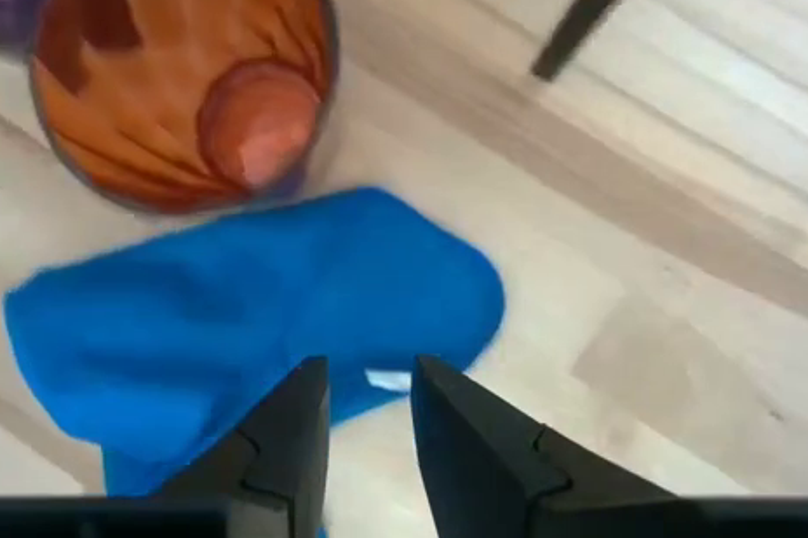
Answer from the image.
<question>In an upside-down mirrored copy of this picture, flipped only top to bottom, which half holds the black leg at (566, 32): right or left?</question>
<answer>Right</answer>
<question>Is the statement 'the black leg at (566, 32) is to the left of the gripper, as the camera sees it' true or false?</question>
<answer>False</answer>
